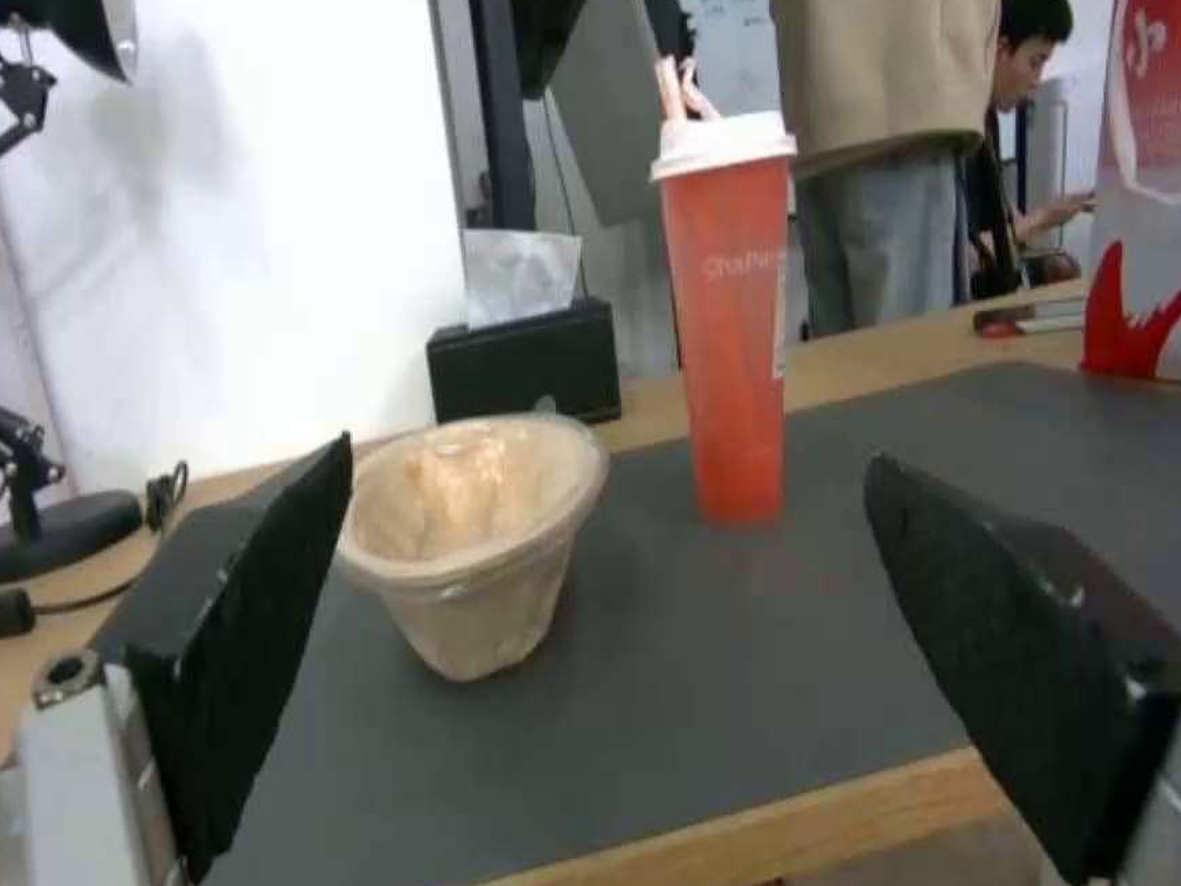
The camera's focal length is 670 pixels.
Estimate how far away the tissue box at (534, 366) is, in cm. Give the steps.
Physical span ≈ 19.1 cm
Edges: (431, 379), (615, 357)
Span in the image = √((615 − 431)² + (379 − 357)²) = 185 px
Depth = focal length × physical span ÷ span in the image = 670 × 19.1 ÷ 185 = 69.2 cm
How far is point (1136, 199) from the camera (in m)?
0.485
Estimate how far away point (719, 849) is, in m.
0.245
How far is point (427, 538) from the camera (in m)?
0.413
